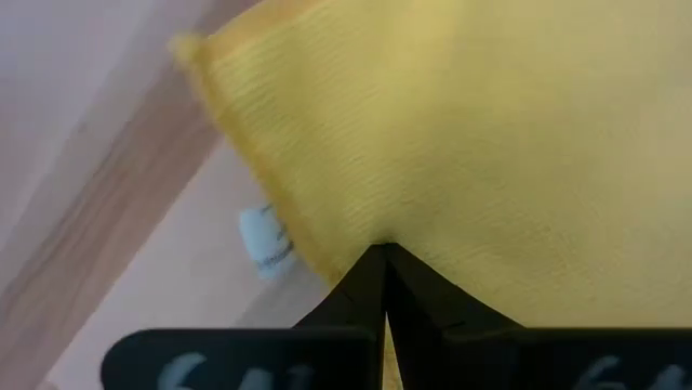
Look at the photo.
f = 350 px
Physically, the white tag is about 2.3 centimetres in length.
